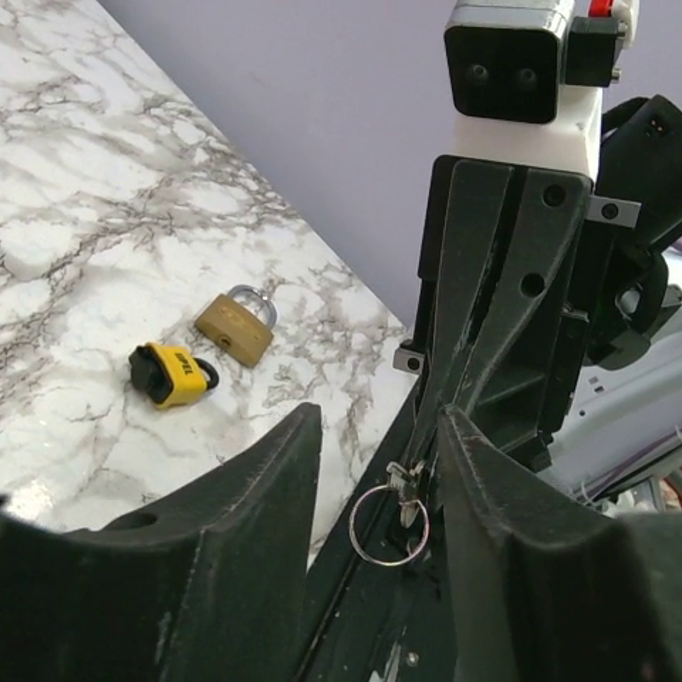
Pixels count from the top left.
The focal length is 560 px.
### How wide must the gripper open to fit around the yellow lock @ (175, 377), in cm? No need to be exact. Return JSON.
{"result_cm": 6}

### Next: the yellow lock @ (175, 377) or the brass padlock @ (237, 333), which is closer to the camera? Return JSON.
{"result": "yellow lock"}

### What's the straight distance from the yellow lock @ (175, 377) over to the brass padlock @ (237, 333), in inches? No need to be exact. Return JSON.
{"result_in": 4}

